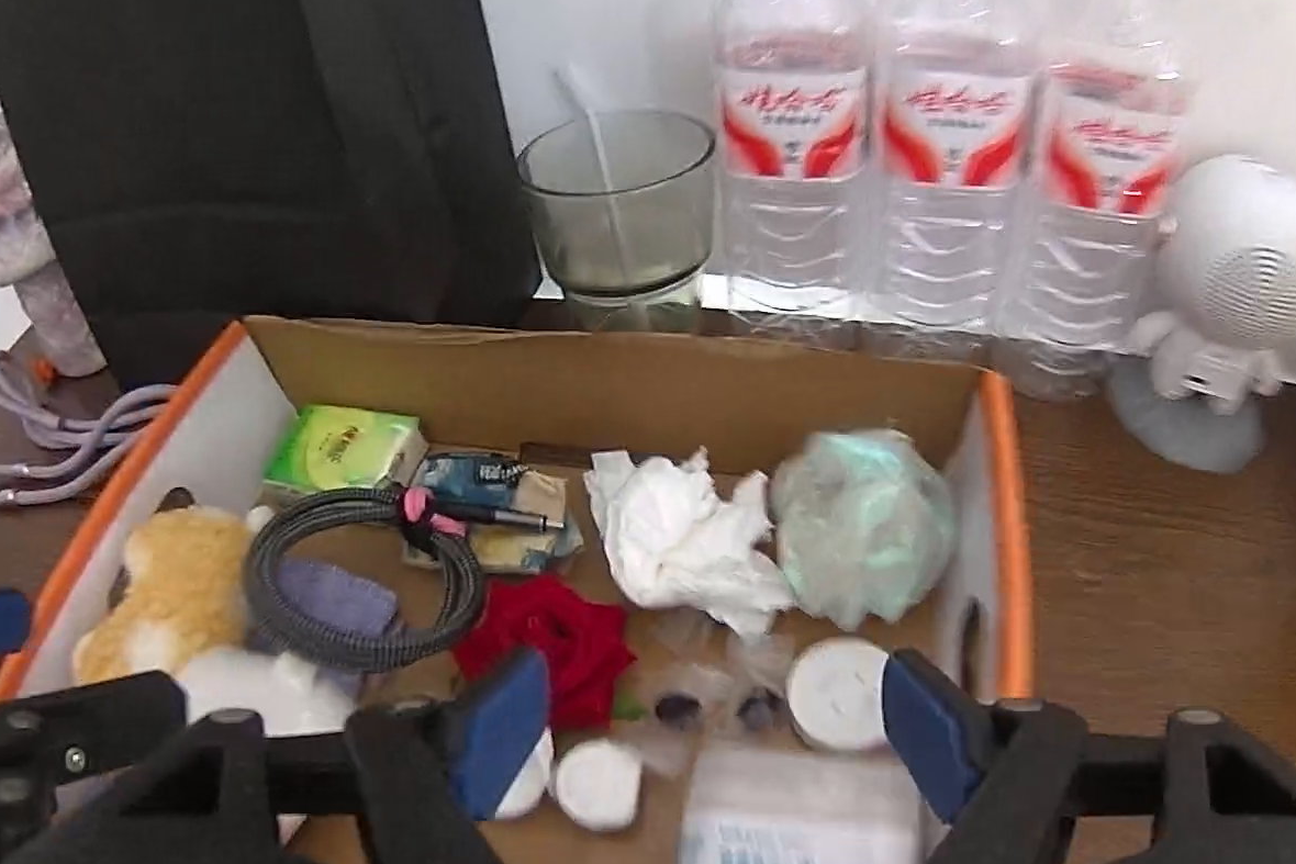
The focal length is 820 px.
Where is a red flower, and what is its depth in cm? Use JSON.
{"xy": [578, 632], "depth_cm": 26.2}
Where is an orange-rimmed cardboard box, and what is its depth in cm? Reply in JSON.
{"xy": [552, 400], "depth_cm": 32.6}
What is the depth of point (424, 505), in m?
0.295
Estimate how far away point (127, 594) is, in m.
0.241
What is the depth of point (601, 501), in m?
0.315
